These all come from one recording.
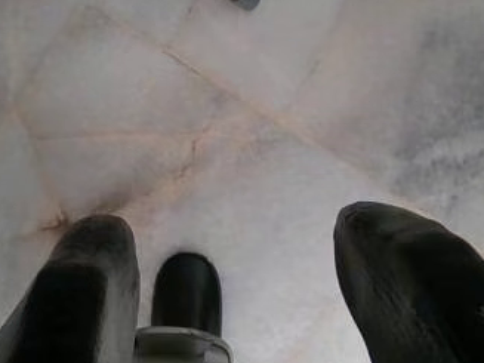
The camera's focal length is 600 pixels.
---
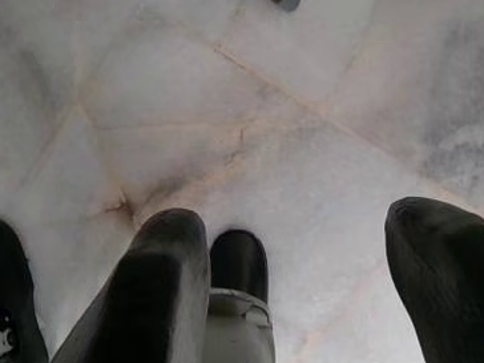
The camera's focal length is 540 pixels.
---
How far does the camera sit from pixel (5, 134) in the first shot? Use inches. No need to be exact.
25
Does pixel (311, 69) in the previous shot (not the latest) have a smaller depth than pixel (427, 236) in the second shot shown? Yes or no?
no
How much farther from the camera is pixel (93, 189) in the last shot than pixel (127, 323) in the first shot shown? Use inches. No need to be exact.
22
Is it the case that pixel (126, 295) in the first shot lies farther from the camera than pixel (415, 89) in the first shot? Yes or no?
no
